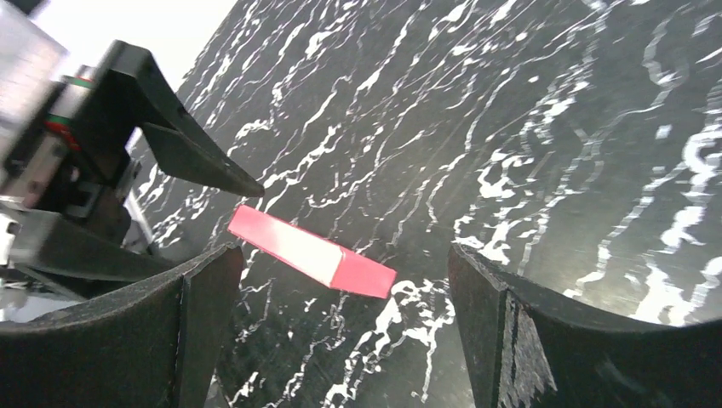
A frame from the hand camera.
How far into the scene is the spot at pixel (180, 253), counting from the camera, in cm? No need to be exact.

48 centimeters

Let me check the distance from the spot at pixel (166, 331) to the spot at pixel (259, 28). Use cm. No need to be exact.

57 centimeters

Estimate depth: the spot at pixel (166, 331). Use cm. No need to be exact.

9 centimeters

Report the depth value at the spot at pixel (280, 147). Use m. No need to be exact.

0.45 meters

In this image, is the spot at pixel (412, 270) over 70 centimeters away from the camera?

no

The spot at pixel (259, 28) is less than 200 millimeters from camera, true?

no

